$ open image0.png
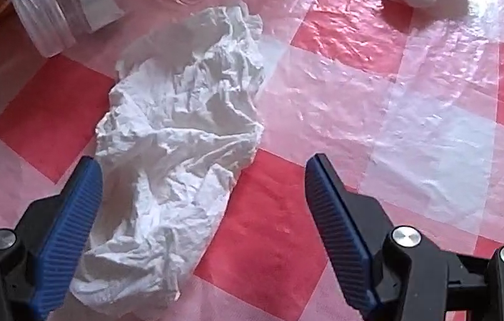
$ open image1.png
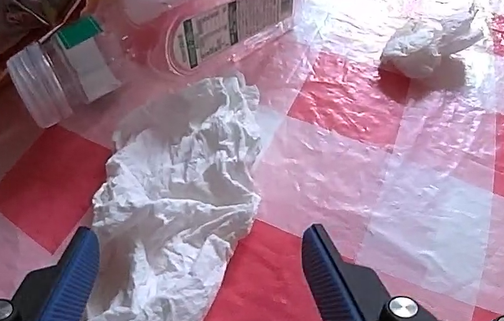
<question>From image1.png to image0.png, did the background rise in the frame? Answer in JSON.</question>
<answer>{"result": "yes"}</answer>
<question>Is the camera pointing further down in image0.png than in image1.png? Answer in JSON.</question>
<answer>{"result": "yes"}</answer>
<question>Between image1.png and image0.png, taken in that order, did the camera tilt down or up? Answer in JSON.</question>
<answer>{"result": "down"}</answer>
